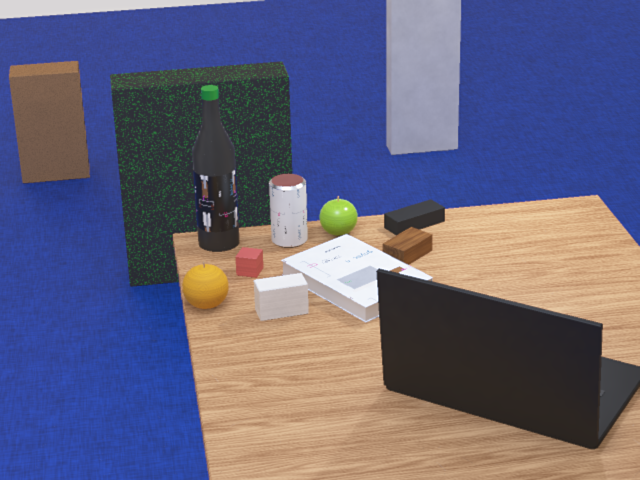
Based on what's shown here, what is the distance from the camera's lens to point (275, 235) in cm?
253.3

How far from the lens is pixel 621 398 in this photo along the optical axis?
205.2 centimetres

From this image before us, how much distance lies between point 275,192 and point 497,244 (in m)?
0.414

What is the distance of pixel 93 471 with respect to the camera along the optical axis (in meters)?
3.450

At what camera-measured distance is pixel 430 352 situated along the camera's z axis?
202.2 cm

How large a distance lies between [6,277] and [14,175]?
799 millimetres

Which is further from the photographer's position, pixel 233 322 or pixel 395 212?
pixel 395 212

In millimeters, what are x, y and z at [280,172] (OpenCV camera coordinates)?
(-119, -203, 4207)

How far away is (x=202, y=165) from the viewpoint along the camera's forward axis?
8.061ft

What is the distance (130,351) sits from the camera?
3.957 metres

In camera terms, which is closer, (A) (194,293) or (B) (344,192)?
(A) (194,293)

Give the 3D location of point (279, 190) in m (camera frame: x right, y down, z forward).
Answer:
(-0.072, -0.088, 2.483)

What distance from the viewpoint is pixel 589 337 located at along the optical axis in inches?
73.23

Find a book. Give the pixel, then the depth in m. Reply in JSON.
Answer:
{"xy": [347, 274], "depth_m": 2.379}

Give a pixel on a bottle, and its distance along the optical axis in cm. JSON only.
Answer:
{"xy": [215, 179], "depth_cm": 246.4}

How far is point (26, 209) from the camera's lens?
15.806 feet

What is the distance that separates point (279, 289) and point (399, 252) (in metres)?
0.272

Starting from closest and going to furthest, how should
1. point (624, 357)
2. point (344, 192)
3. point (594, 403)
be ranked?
point (594, 403) → point (624, 357) → point (344, 192)

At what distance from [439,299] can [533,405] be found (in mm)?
201
